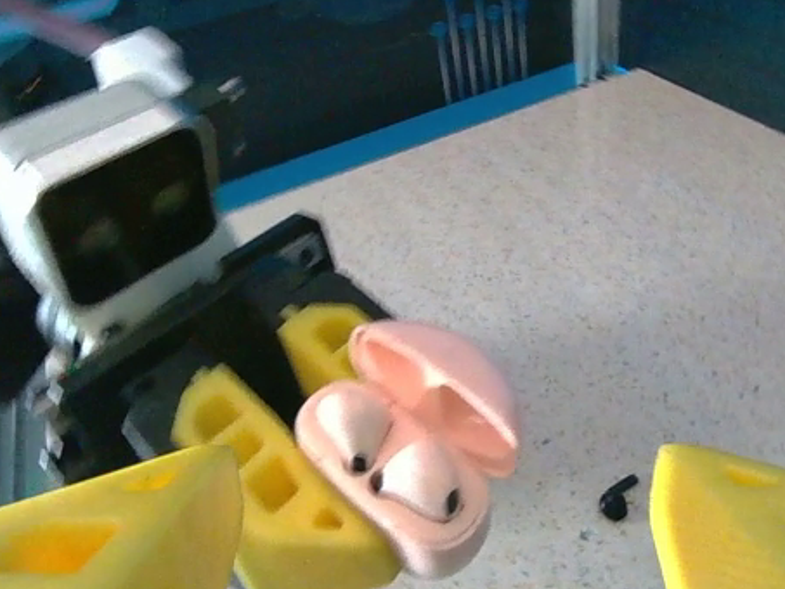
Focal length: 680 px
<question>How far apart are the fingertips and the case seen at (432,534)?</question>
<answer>Approx. 48 mm</answer>
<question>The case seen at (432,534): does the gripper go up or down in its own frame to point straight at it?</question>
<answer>Down</answer>
